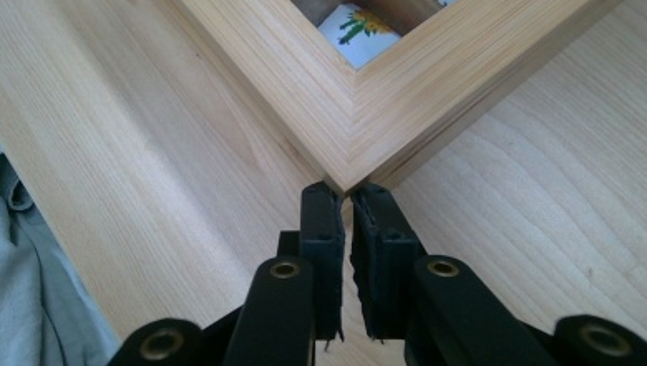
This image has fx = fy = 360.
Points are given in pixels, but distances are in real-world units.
Measure how far the point at column 447, row 277 and the point at column 636, row 174 are from each other.
18.9 centimetres
Is the point at column 583, row 72 nearer the camera than the point at column 410, row 327 is?
no
For this image, is the point at column 14, row 111 less than 50 centimetres away from the camera?
yes
In three-dimensional space, how far apart are the point at column 14, row 111 and the point at column 410, row 327?
27.8 centimetres
Tell me how far into the scene the point at column 483, row 176 sits, measured from the camera.
19.7 centimetres
Along the viewing direction, how far away is the point at column 447, row 277?
6.7 centimetres
Is the separation between the point at column 636, row 174 and the camera under 11 centimetres?
no
